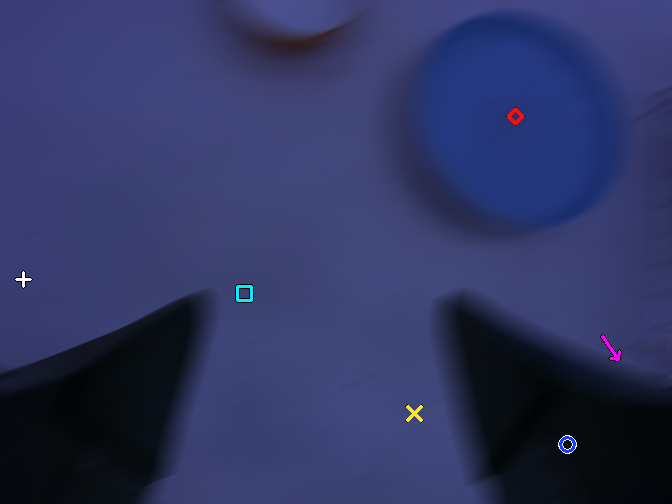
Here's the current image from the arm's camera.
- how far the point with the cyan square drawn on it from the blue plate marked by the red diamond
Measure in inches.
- 11.5 in
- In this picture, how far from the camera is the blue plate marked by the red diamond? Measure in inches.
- 14.8 in
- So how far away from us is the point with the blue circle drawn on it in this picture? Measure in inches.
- 2.6 in
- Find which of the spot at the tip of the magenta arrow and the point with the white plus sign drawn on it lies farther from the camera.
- The spot at the tip of the magenta arrow
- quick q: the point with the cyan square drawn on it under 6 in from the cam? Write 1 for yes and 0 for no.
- 0
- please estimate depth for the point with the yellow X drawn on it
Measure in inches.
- 13.5 in
